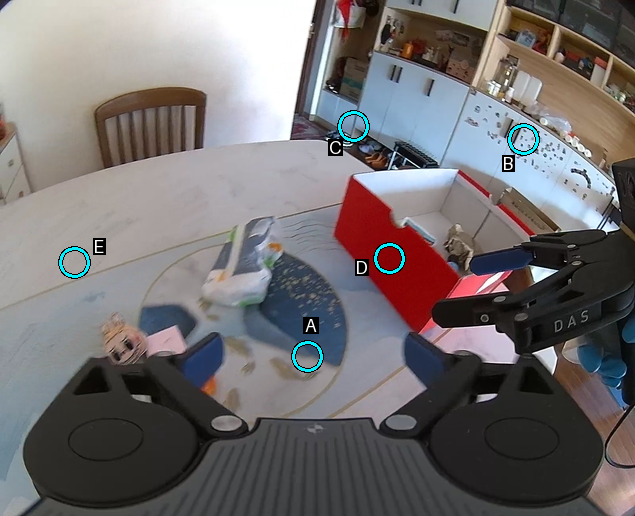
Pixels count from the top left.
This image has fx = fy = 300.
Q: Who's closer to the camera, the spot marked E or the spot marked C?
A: the spot marked E
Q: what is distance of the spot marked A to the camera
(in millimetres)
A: 312 mm
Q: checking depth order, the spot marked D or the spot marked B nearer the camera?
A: the spot marked D
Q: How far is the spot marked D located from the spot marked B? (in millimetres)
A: 1799 mm
